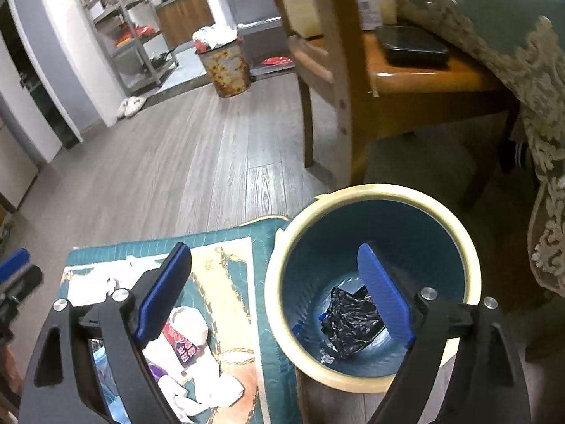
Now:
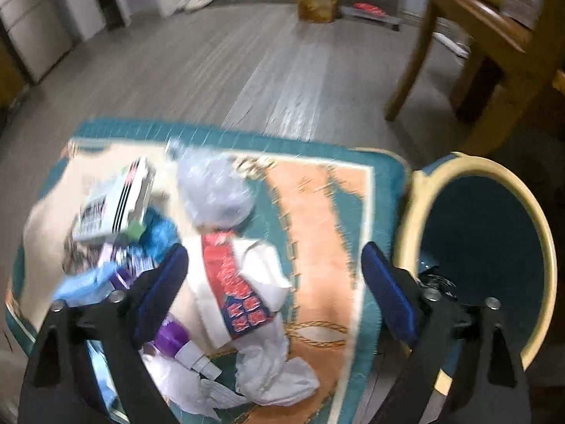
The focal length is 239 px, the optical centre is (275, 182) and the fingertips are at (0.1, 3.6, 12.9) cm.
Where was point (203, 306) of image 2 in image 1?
[166, 354]
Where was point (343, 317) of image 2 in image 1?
[248, 343]
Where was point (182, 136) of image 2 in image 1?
[134, 251]
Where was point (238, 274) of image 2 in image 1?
[176, 329]
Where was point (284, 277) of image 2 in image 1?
[207, 325]
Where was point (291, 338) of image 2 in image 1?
[220, 362]
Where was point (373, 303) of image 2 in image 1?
[267, 330]
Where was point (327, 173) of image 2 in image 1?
[220, 253]
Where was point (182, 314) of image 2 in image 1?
[156, 359]
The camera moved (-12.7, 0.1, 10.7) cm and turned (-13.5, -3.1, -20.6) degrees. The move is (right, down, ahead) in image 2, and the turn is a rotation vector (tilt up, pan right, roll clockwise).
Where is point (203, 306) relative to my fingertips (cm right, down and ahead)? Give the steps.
Same point in image 1: (166, 354)
Lens distortion: too large to triangulate
Depth ≈ 16.6 cm
Right of the camera ≈ -5.7 cm
Down from the camera ≈ 9.9 cm
Offset = (right, down, depth) − fingertips = (-5.7, 9.9, 16.6) − (0.1, 3.6, 12.9) = (-5.8, 6.3, 3.7) cm
Is that point where the fingertips would close? no
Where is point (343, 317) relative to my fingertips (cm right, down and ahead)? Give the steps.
Same point in image 1: (248, 343)
Lens distortion: too large to triangulate
Depth ≈ 16.4 cm
Right of the camera ≈ 5.5 cm
Down from the camera ≈ 10.8 cm
Offset = (right, down, depth) − fingertips = (5.5, 10.8, 16.4) − (0.1, 3.6, 12.9) = (5.4, 7.2, 3.5) cm
Is that point where the fingertips would close? no
